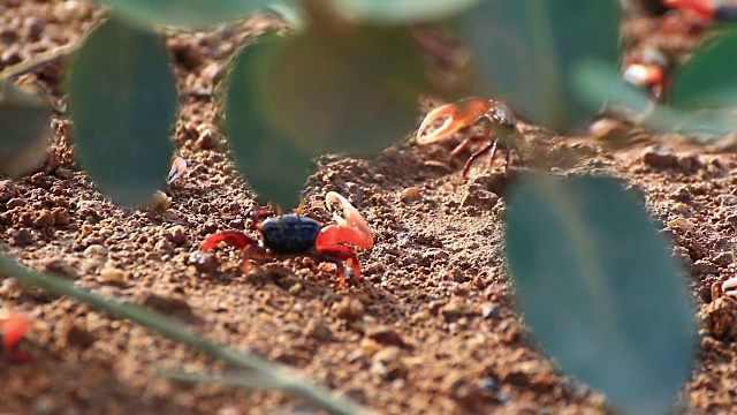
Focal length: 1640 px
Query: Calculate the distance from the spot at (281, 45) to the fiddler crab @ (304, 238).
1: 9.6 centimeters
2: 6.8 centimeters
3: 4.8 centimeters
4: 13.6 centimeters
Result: 4
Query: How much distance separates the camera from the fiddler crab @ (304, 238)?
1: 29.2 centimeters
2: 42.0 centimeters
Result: 2
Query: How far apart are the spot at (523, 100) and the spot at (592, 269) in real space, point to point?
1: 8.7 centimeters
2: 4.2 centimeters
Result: 2
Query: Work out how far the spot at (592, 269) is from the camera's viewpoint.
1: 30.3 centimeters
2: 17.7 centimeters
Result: 1
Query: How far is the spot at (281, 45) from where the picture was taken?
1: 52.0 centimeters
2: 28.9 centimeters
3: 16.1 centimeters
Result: 2
